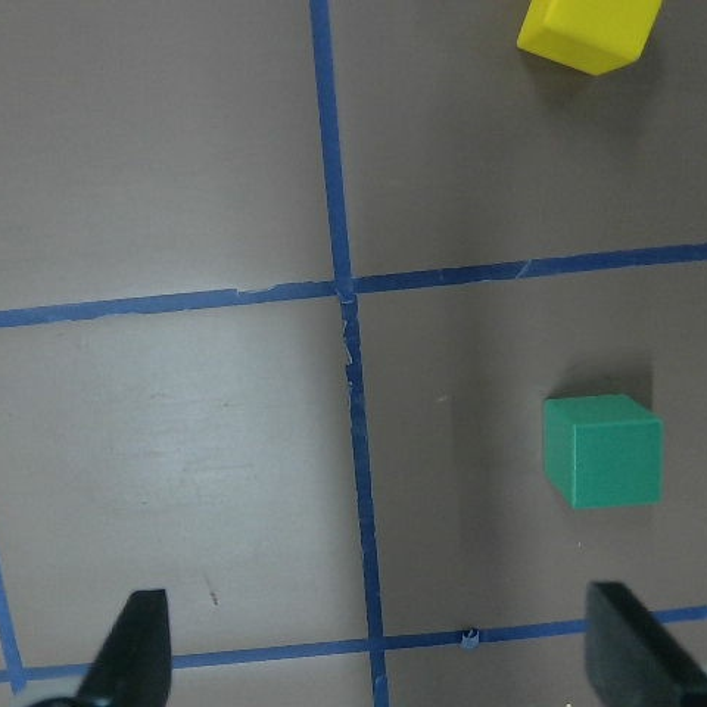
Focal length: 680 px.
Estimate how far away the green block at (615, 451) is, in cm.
36.6
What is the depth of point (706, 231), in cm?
39.0
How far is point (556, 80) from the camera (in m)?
0.371
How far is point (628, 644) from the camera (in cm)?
12.4
